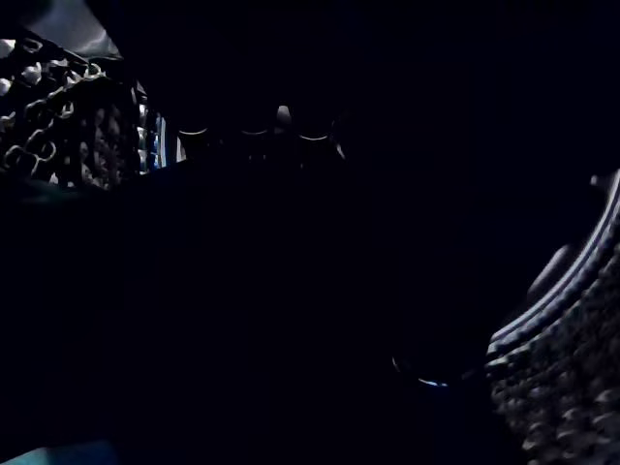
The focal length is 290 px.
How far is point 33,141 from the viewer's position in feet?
0.71

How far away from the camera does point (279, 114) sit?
0.09 metres

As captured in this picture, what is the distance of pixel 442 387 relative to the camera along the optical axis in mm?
98

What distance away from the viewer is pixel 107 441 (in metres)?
0.08

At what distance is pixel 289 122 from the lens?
9.4 centimetres
